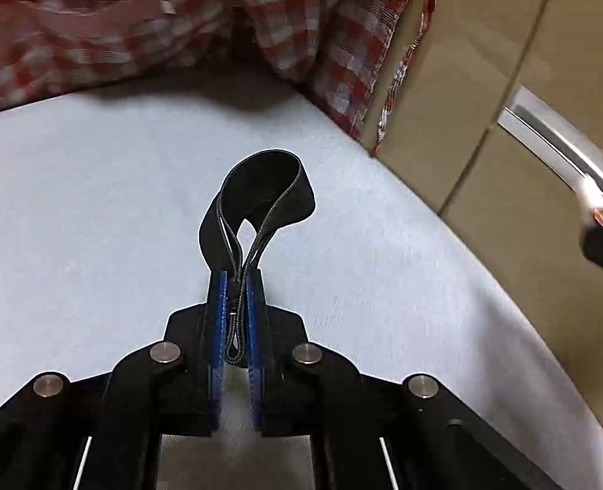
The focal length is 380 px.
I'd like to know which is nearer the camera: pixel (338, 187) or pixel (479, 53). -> pixel (479, 53)
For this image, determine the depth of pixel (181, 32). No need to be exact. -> 31 cm
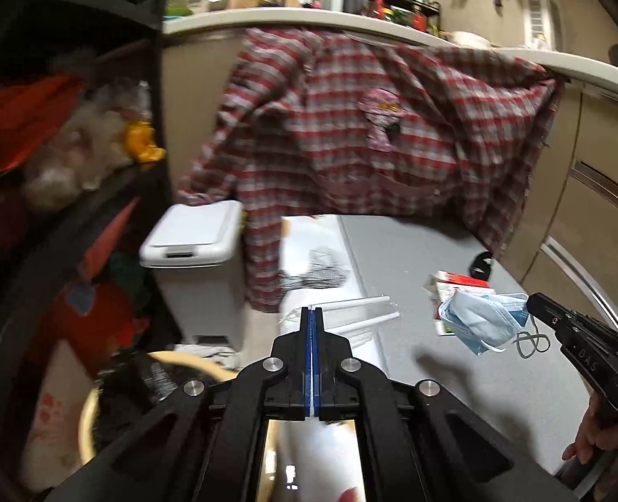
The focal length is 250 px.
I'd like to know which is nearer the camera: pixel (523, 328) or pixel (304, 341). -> pixel (304, 341)
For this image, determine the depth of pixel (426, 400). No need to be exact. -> 6 cm
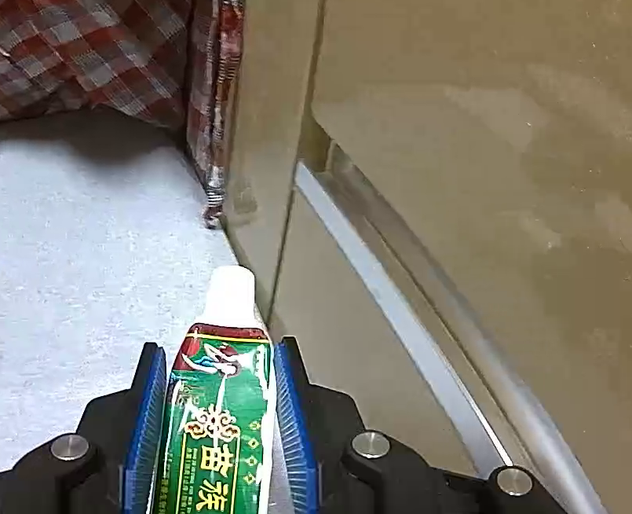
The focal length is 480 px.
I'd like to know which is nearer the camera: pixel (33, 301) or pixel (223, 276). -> pixel (223, 276)
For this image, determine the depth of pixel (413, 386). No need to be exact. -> 16 cm
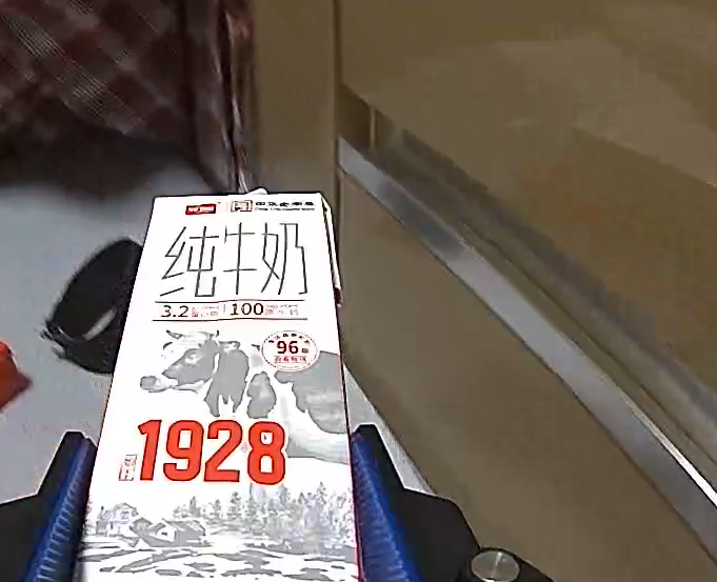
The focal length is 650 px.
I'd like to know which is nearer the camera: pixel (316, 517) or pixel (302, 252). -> pixel (316, 517)
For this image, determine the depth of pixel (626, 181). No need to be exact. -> 14 cm
